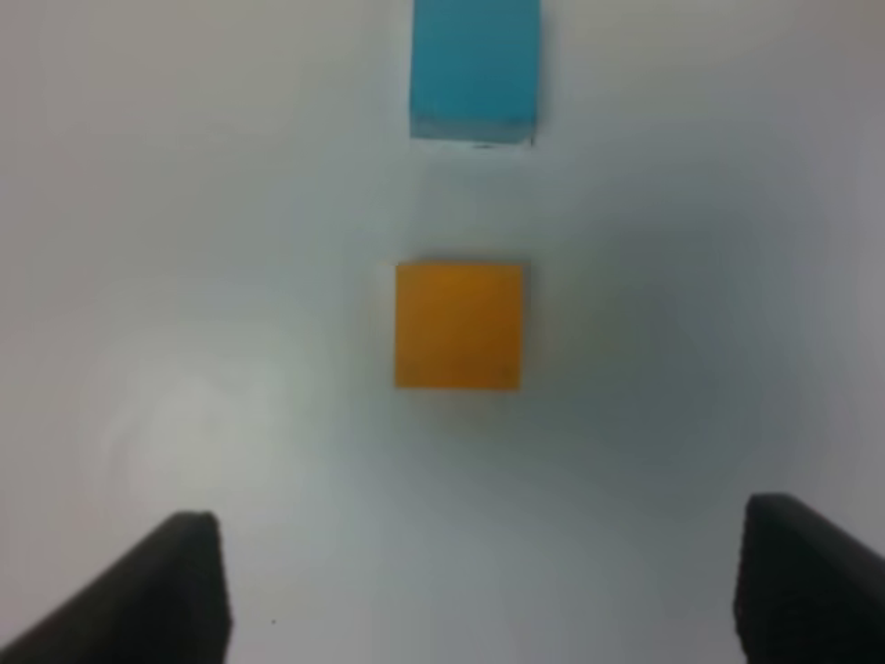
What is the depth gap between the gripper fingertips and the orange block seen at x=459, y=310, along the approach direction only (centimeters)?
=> 14.8
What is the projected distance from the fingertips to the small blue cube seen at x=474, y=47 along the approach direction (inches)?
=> 7.2
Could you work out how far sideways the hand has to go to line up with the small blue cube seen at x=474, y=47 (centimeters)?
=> right: 1.2
